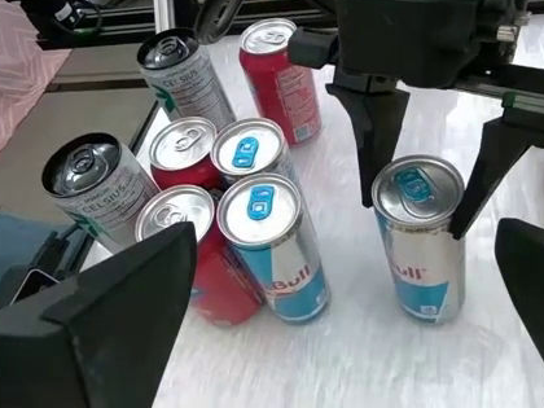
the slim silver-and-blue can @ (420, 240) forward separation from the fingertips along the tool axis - 0.114 m
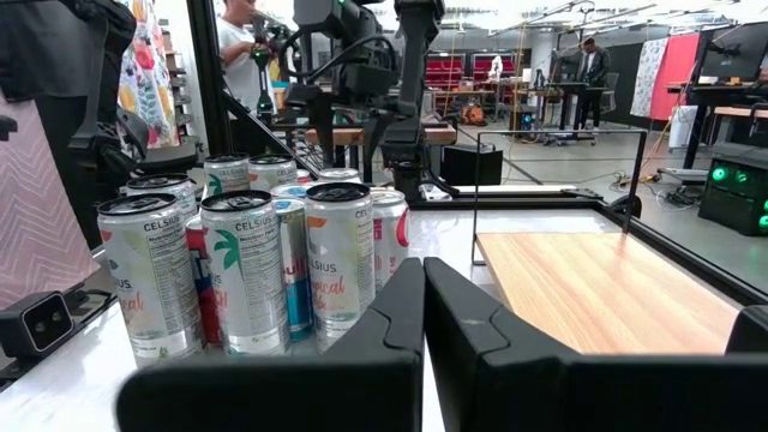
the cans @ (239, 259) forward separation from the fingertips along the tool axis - 0.167 m
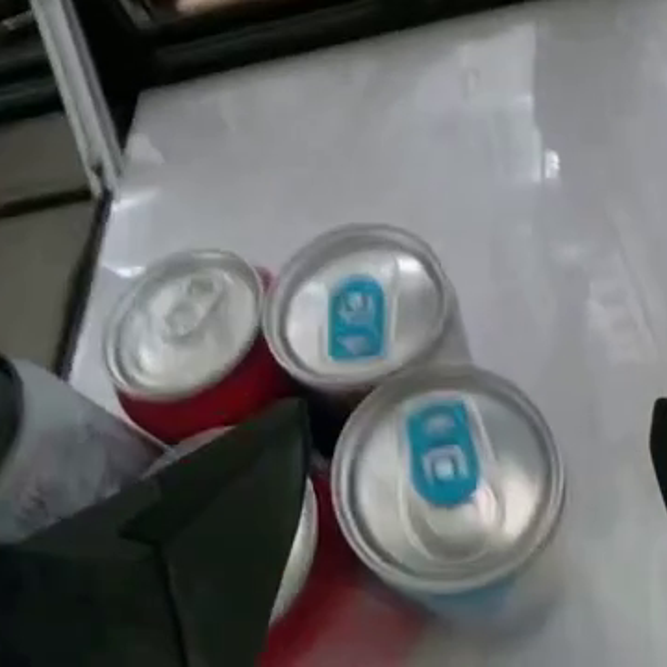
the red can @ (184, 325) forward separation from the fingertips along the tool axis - 0.076 m
